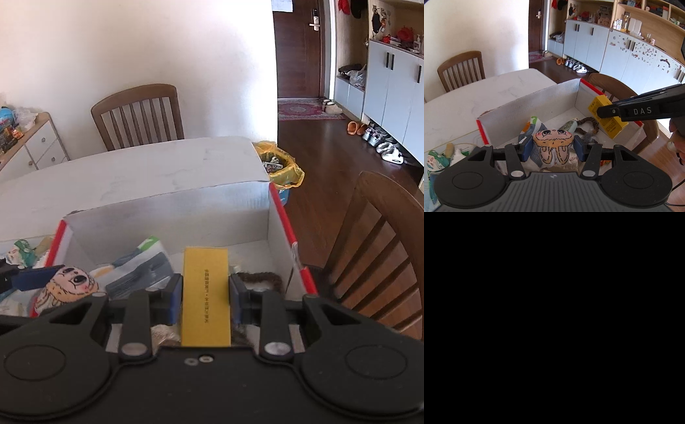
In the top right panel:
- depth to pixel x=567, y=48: 234.0cm.
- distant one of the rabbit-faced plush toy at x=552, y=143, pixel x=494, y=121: Pixel x=494, y=121.
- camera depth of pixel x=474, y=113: 34.7cm.
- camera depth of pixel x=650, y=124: 35.8cm.
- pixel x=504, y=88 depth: 45.6cm.
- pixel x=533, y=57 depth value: 266.9cm.
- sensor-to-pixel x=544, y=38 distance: 271.6cm.
